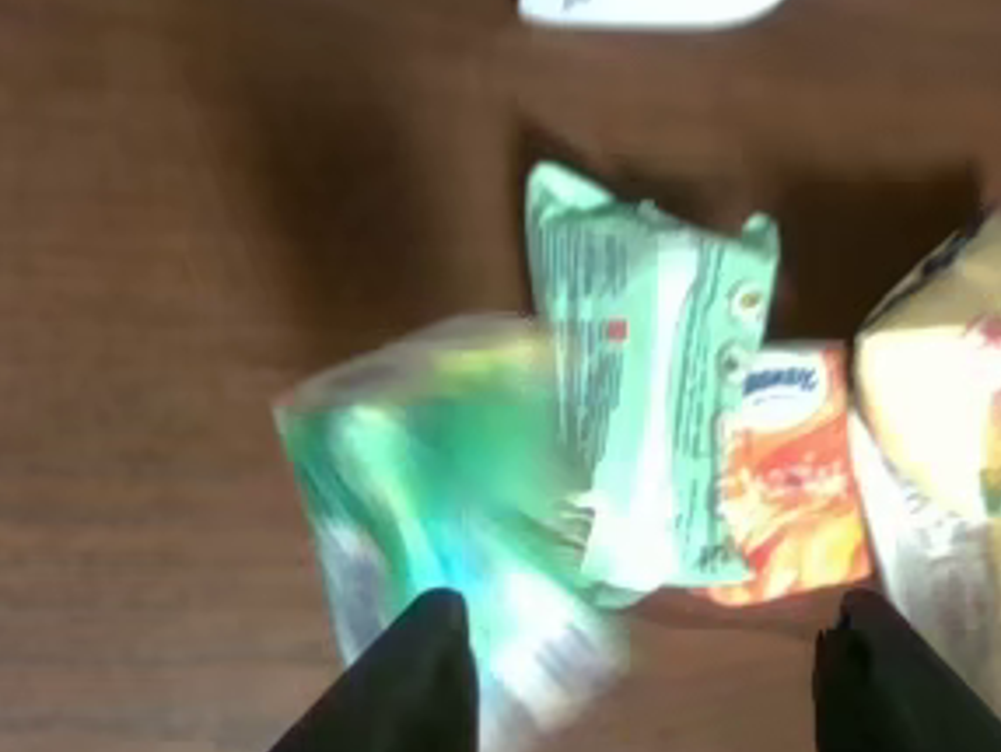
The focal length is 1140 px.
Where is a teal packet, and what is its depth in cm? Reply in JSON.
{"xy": [656, 285], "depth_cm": 30.9}
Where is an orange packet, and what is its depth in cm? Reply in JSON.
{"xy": [789, 501], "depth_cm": 33.2}
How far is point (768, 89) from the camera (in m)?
0.382
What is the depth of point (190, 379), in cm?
29.4
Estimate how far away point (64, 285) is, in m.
0.284
